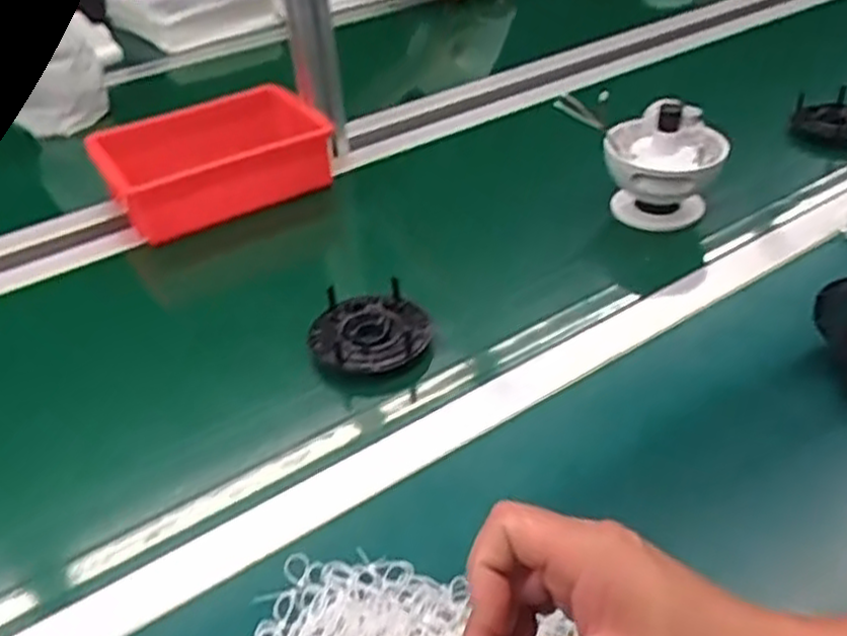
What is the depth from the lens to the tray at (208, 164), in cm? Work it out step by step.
Edge pixels: (111, 195), (329, 120)
True size across the view: about 25.5 cm
Size in the image = sqrt((329 - 111)^2 + (195 - 120)^2) = 231 px
Focal length: about 770 px
Depth = focal length * true size / size in the image = 770 * 25.5 / 231 = 85.0 cm
